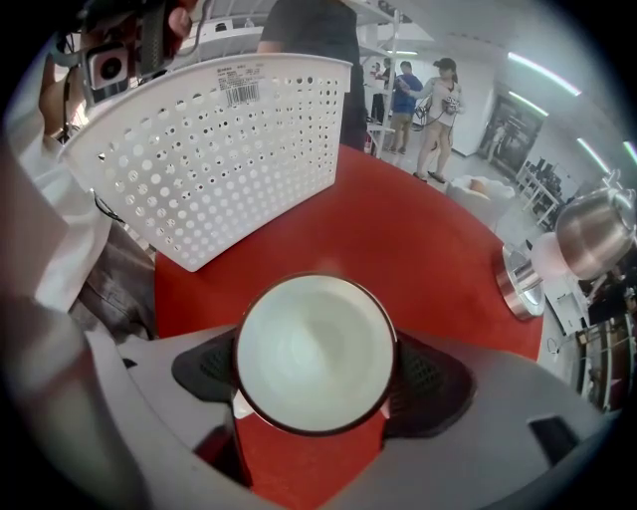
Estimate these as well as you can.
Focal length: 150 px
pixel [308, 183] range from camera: 9.6 inches.
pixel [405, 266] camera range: 7.6 inches.
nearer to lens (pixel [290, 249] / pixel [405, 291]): Pixel [405, 291].
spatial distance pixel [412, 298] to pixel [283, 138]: 10.2 inches.
